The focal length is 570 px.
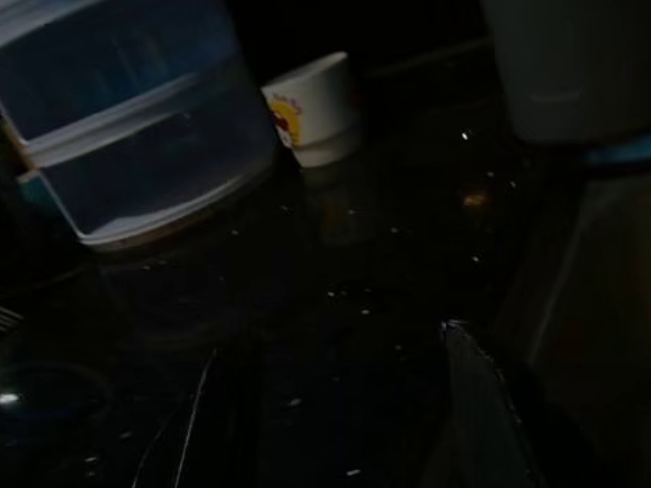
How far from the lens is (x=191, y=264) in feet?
1.418

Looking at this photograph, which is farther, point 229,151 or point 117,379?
point 229,151

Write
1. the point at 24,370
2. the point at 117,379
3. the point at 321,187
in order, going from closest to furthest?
the point at 117,379, the point at 24,370, the point at 321,187

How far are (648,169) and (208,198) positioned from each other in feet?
1.163

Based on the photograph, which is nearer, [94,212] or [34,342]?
[34,342]

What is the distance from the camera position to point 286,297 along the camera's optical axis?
1.061 feet

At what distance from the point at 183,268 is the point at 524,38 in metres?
0.287

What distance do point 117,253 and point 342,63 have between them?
27.7 centimetres

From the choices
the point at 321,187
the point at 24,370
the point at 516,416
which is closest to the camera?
the point at 516,416

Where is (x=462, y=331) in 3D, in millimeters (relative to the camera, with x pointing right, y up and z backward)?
(24, -16, -101)

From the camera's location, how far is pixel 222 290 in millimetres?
365

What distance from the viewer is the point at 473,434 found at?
0.090 meters

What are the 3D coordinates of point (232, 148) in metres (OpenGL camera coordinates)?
(-0.091, 0.092, -0.539)

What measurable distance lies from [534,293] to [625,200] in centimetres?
12.2

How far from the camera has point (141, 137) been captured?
0.498 m

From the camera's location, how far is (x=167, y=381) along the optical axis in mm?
285

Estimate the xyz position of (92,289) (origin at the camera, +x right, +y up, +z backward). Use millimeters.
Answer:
(-197, -38, -465)

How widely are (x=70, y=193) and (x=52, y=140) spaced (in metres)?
0.056

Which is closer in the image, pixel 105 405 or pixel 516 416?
pixel 516 416

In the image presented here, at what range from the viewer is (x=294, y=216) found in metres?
0.441

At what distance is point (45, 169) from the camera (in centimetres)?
52.6

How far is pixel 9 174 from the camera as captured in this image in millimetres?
562

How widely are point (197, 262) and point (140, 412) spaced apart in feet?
0.581
